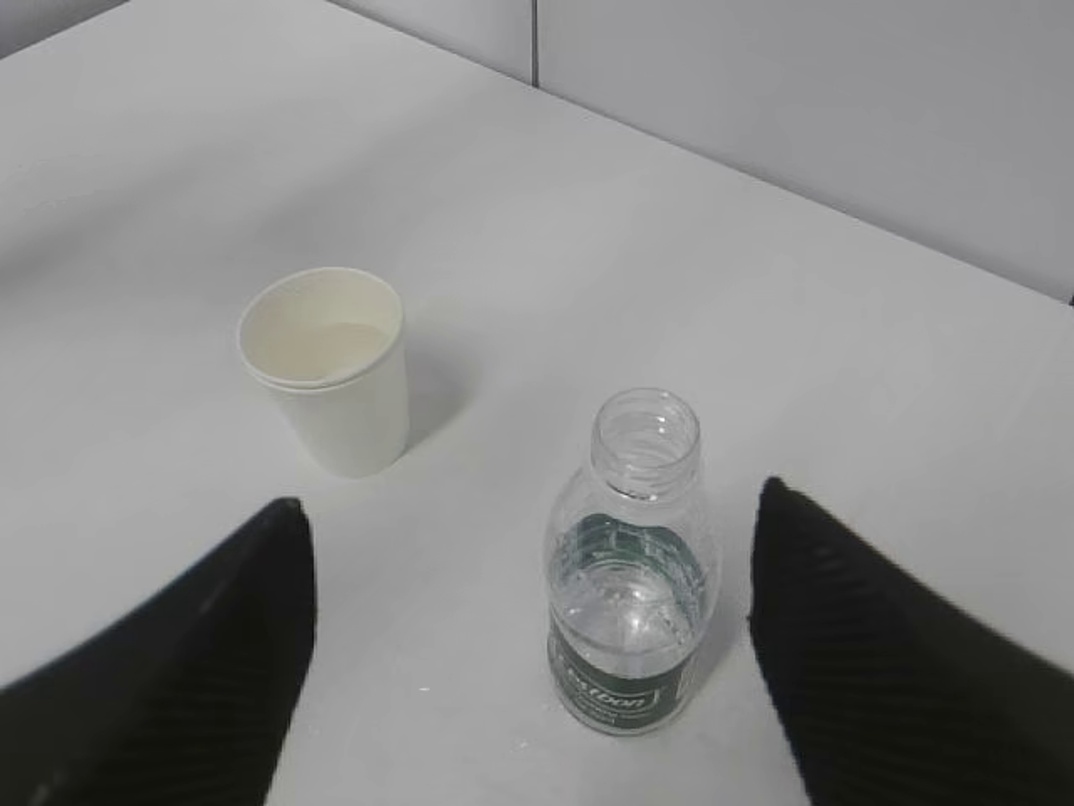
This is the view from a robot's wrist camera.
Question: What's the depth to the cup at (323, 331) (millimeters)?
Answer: The cup at (323, 331) sits about 411 mm away.

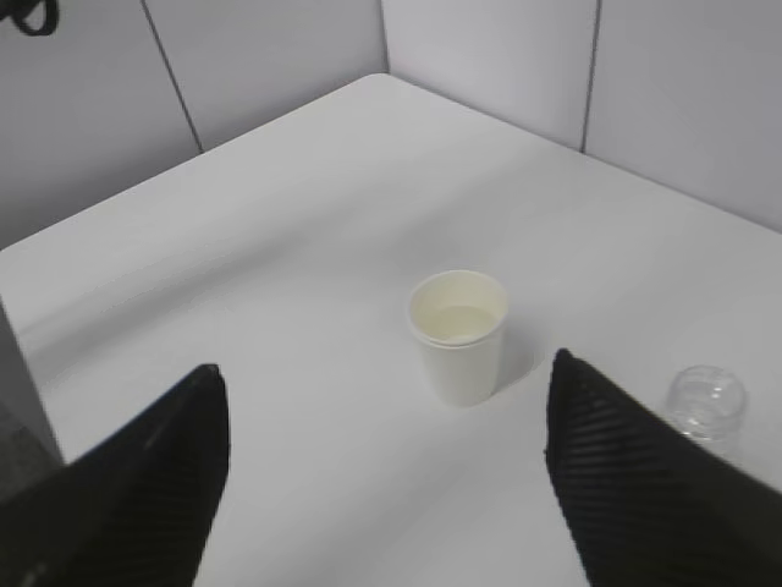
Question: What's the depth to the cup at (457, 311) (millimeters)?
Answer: The cup at (457, 311) sits about 472 mm away.

